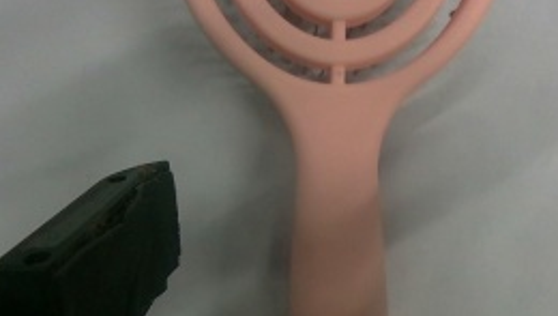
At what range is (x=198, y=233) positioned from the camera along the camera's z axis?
0.134 meters

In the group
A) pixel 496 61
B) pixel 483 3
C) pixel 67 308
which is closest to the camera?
pixel 67 308

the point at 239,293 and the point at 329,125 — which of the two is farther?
the point at 239,293

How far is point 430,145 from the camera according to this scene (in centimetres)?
13.1

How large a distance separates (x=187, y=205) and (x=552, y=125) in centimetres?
10.9

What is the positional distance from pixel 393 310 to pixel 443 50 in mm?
75

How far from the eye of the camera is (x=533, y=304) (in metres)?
0.130

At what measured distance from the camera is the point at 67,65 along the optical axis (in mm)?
136

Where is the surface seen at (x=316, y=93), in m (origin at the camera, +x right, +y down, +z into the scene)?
(0.009, -0.015, 0.109)

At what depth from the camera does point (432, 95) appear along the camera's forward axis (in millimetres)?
132

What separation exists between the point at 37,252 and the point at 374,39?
0.078 meters

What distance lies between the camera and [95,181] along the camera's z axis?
135 millimetres

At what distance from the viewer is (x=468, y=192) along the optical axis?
0.131 meters

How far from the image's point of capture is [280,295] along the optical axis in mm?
133

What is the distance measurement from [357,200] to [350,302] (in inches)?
0.91

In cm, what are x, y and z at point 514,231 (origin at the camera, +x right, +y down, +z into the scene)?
(7.0, 2.2, 13.0)

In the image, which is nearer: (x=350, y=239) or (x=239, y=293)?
(x=350, y=239)

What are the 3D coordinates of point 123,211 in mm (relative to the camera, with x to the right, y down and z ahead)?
(-25, 9, 79)

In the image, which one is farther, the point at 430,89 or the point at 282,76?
the point at 430,89

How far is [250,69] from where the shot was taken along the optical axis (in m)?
0.110

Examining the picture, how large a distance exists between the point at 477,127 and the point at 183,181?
0.086 metres

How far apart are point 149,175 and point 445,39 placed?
2.78 inches

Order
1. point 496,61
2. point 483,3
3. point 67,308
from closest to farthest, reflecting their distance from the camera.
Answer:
1. point 67,308
2. point 483,3
3. point 496,61
